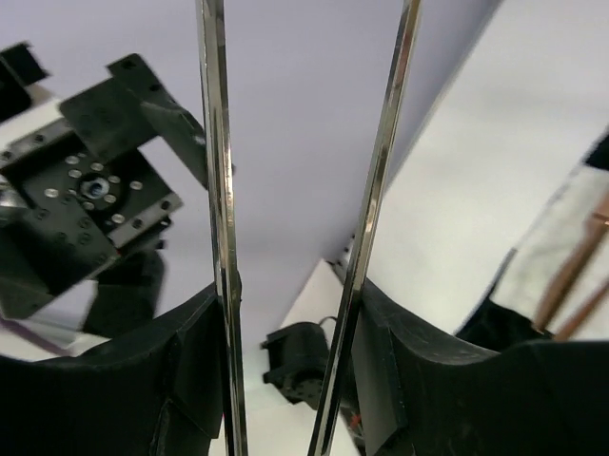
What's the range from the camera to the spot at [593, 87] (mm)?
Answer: 372 millimeters, roughly.
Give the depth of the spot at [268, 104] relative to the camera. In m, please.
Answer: Roughly 0.599 meters from the viewpoint.
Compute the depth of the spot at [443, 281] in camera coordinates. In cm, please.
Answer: Approximately 44.9 centimeters.
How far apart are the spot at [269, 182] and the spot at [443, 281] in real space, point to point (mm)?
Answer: Roughly 337 millimeters.
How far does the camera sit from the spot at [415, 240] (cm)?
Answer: Maybe 52.1 centimeters.
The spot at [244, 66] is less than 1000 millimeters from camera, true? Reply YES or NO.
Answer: YES
